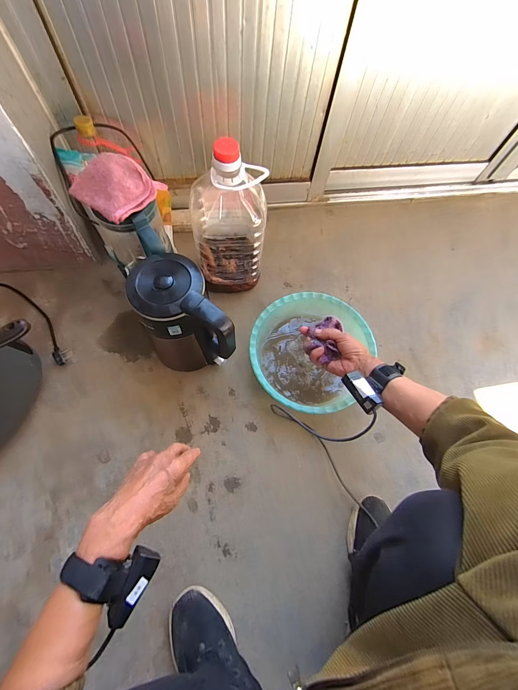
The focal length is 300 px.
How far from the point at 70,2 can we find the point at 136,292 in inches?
18.56

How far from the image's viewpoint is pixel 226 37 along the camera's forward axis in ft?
1.788

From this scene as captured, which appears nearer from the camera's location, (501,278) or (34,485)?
(34,485)

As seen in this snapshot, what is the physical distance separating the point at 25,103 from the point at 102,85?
0.469ft

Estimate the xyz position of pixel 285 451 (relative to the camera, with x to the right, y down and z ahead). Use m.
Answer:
(0.057, 0.230, 0.651)

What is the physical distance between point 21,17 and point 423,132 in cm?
89.4

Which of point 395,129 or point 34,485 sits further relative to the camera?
point 395,129

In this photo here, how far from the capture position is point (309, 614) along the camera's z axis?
544 mm

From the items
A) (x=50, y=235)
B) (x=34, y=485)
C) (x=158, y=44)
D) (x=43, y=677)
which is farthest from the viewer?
(x=50, y=235)

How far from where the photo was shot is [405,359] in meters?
0.751

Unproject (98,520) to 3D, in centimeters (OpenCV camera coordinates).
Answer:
(-17.9, 19.5, 33.5)

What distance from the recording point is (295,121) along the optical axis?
0.702 meters

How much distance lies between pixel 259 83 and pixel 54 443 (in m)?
0.858

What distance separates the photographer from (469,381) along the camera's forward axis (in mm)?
735

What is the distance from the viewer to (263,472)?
63.1cm

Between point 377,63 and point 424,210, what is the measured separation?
44.3cm

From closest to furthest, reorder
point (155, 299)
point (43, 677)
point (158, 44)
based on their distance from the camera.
point (43, 677), point (155, 299), point (158, 44)

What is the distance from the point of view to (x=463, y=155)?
911 mm

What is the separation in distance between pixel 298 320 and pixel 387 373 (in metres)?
0.286

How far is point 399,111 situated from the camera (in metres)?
0.760

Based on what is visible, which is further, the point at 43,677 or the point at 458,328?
the point at 458,328

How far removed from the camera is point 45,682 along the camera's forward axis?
0.249 metres

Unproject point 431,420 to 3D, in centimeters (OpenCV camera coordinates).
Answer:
(23.4, 10.2, 40.8)
